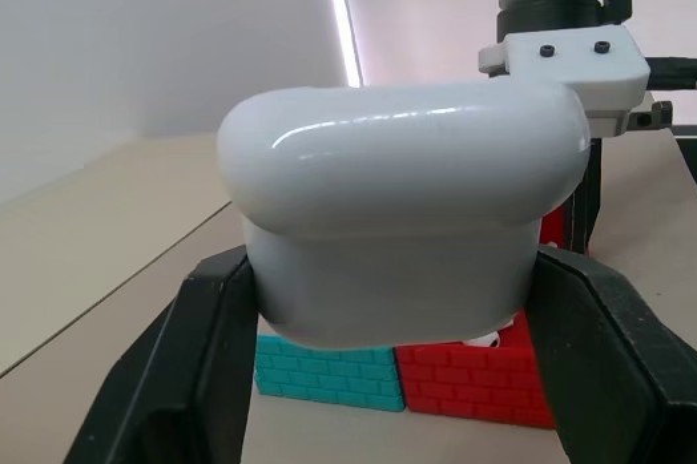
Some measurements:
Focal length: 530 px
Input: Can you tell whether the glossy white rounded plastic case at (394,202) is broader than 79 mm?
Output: No
